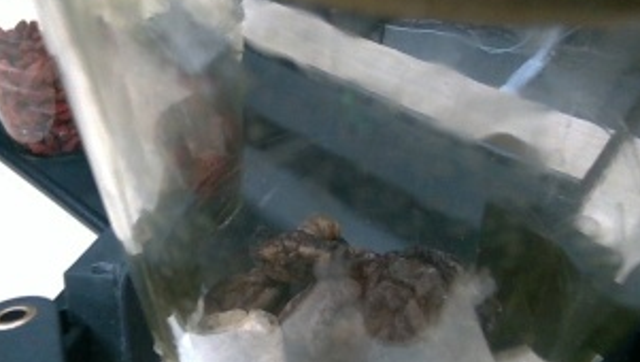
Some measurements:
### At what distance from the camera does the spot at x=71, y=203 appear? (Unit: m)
0.231

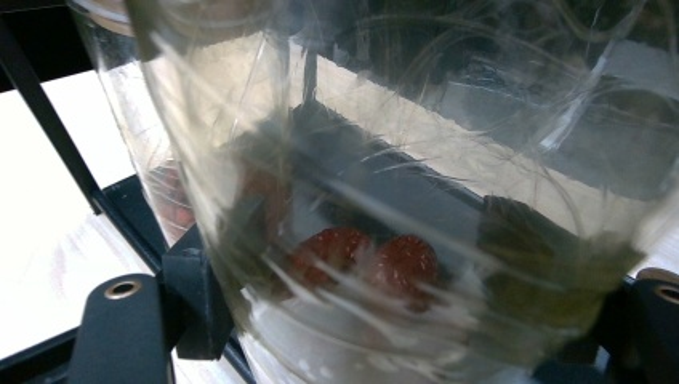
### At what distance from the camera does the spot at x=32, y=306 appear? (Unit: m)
0.192

